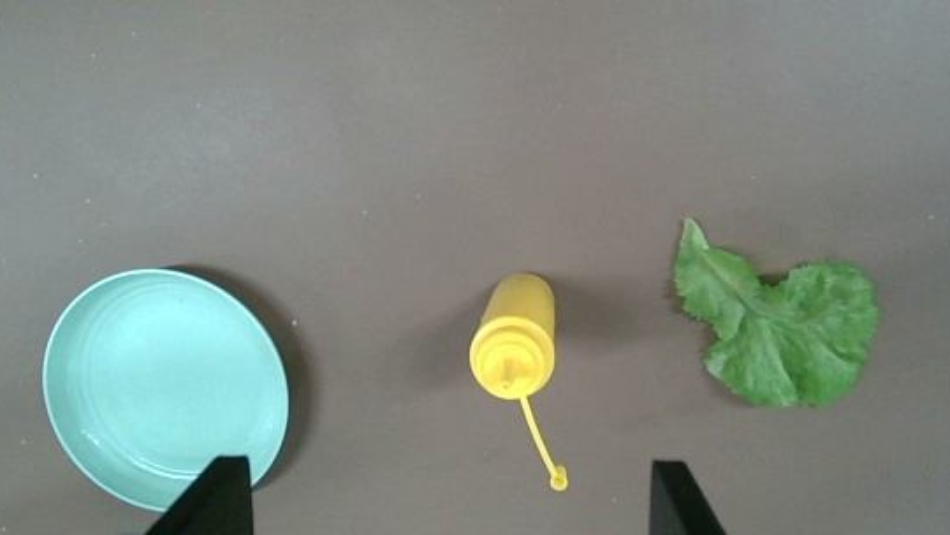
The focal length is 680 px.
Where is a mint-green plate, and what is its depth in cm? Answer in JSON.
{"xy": [164, 370], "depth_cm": 54.3}
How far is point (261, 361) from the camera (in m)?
0.530
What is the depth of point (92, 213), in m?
0.537
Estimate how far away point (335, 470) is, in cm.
55.1
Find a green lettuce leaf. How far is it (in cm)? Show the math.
Location: (792, 338)
Endpoints: (683, 301), (868, 352)
Apparent size = sqrt((868 - 683)^2 + (352 - 301)^2) = 192 px
Physical size: about 14.1 cm
Distance from the camera = focal length * physical size / apparent size = 680 * 14.1 / 192 = 49.9 cm
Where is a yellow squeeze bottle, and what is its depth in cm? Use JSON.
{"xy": [511, 349], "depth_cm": 36.6}
